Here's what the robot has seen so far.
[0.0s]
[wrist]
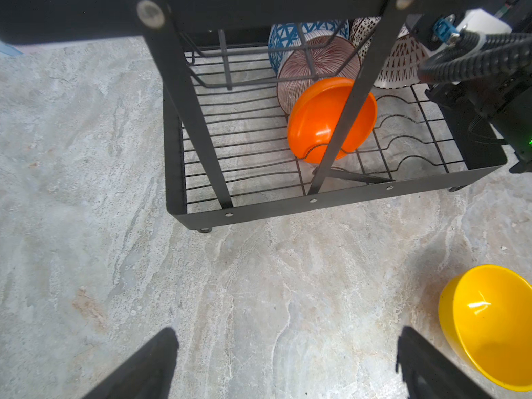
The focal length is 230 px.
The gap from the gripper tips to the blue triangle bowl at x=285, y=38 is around 32 cm.
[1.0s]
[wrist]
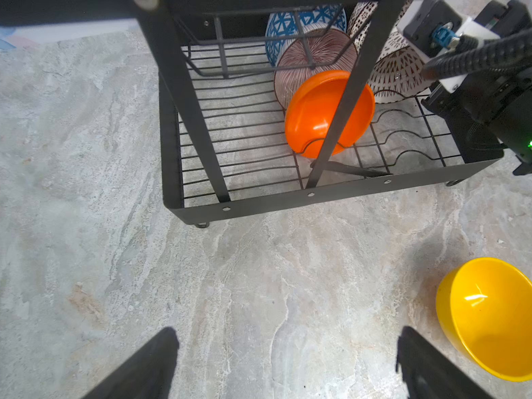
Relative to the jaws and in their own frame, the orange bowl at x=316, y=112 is 4 cm right, 6 cm up and 25 cm forward.
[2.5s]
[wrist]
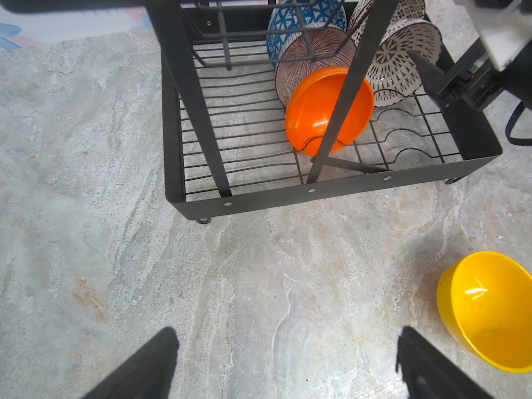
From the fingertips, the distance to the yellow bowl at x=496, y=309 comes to 32 cm.
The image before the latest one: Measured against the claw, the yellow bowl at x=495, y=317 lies right.
